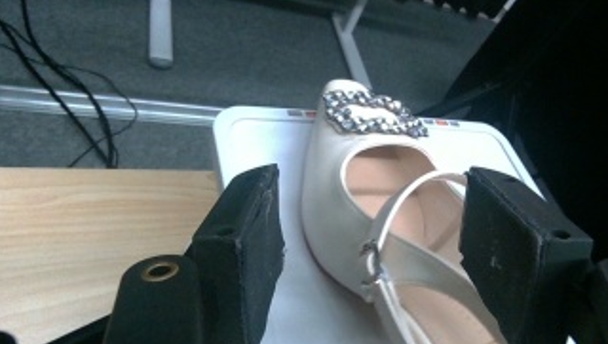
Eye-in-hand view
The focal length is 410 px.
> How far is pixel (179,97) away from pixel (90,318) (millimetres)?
Just about 1081 mm.
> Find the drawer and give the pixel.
I can't find the drawer in this picture.
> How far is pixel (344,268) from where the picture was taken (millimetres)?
Roughly 180 mm from the viewpoint.
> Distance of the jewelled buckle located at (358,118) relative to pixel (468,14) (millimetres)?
Looks like 2612 mm.
